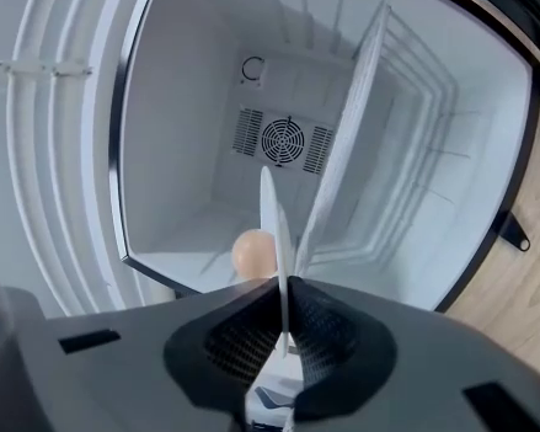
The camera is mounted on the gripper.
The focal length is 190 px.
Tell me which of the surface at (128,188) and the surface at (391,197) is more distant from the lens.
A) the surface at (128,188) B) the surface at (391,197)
B
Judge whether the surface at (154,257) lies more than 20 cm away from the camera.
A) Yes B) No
A
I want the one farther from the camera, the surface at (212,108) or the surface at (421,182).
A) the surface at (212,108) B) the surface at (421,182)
A
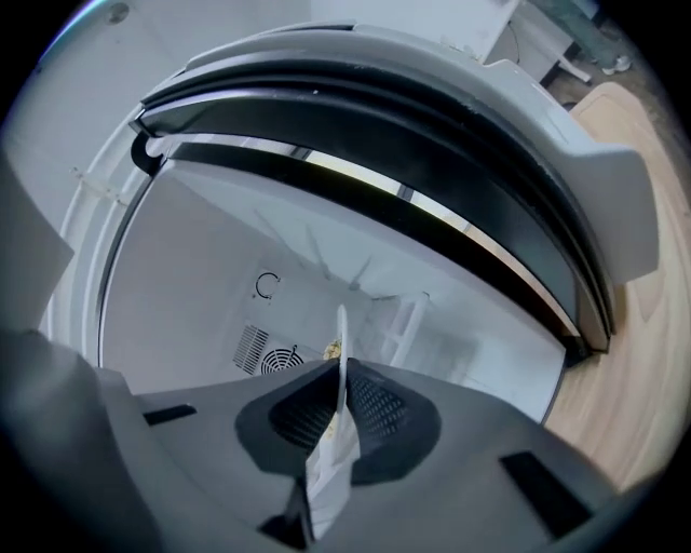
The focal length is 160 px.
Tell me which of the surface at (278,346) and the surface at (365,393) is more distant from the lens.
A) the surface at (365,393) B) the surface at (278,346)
B
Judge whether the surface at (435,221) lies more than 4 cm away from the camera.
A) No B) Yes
B
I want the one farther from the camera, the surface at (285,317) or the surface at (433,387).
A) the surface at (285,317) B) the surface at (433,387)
A
